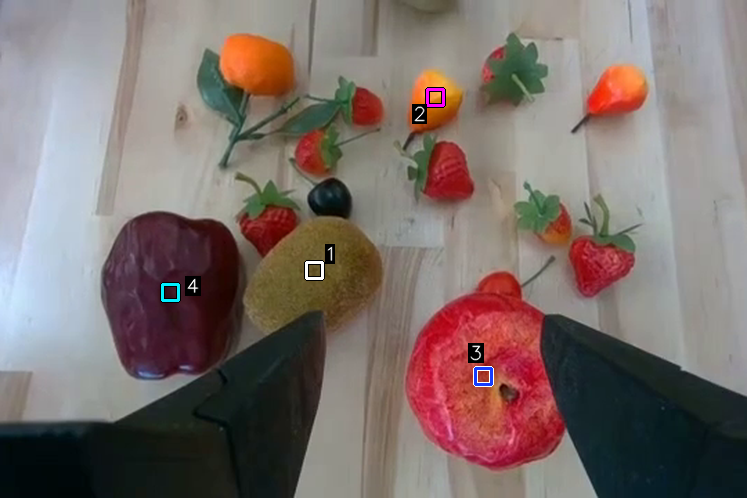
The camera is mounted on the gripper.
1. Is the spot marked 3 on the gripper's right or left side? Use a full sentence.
With respect to the fingers, the spot marked 3 is located on the right.
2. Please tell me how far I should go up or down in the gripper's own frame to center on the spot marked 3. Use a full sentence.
Viewed through the wrist-mounted camera, the spot marked 3 is displaced vertically from the gripper's boresight by 5.5 centimetres down.
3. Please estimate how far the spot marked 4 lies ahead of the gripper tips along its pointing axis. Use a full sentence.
Measured along the approach axis, the fingertips are short of the spot marked 4 by 9.2 centimetres.
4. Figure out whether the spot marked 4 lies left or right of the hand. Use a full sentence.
Aligning the TCP with the spot marked 4 requires a shift to the left.
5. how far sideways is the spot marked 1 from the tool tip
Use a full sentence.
Measured sideways from the fingers, the position of the spot marked 1 is 4.8 centimetres to the left.
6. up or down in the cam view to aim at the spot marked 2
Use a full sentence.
In the camera picture, the vertical way to aim at the spot marked 2 is up.
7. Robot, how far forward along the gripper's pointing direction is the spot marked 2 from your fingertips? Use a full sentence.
Moving straight along its axis, the tool tip reaches the level of the spot marked 2 after 17.5 centimetres.
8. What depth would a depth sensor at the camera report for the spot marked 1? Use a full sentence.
The distance between the lens and the spot marked 1 is 21.2 centimetres.
